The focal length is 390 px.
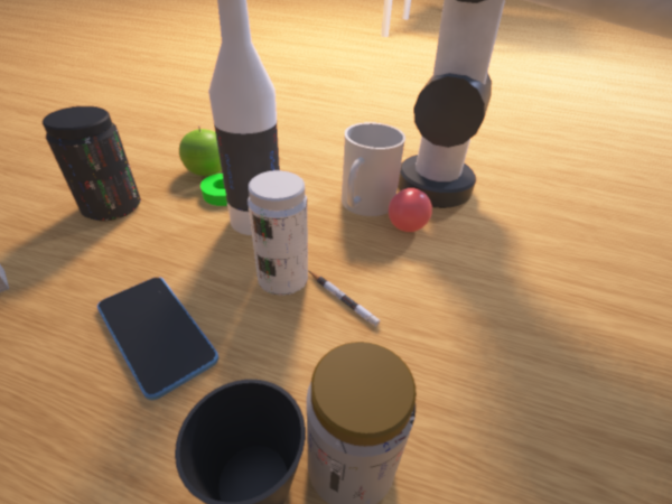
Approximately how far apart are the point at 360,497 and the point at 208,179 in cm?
50.3

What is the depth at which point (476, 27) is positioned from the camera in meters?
0.48

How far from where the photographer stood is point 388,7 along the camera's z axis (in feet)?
4.70

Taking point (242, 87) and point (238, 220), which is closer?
point (242, 87)

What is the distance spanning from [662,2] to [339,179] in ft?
1.48

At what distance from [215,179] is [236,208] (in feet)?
0.41

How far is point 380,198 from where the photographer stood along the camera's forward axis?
58.5 cm

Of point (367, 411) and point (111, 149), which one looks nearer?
point (367, 411)

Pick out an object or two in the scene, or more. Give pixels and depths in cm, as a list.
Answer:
- ball (410,210): 53.4 cm
- phone (157,337): 41.0 cm
- cup (242,449): 33.2 cm
- mug (371,167): 55.0 cm

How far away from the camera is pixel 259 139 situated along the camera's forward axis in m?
0.47

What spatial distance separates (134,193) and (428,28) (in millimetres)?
1522

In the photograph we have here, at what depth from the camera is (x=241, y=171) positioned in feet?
1.61

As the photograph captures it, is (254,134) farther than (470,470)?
Yes

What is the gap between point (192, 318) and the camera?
43.1 centimetres

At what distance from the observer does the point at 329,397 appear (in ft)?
0.79

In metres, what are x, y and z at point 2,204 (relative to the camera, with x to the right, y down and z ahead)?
(-0.490, -0.070, 0.588)

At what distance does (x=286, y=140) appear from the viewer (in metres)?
0.79

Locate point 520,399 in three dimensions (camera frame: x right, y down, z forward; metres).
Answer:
(0.180, 0.143, 0.380)
